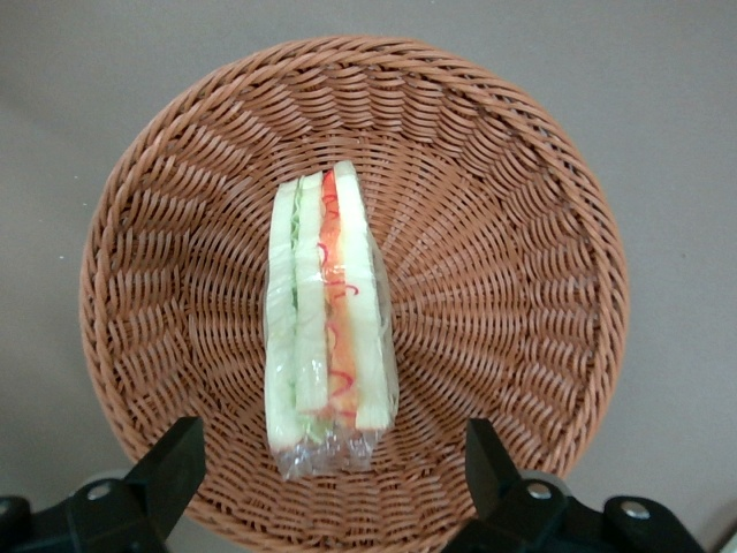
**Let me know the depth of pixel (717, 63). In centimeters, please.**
The camera is 27.2 cm from pixel (717, 63).

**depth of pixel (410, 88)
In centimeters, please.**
Around 23.1 cm.

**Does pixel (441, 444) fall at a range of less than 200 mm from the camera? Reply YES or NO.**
NO

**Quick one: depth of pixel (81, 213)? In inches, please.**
The depth is 11.3 in.

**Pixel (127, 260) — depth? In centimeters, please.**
Estimated at 24.6 cm.

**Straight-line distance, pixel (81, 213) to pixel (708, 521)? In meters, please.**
Roughly 0.480 m in a straight line.

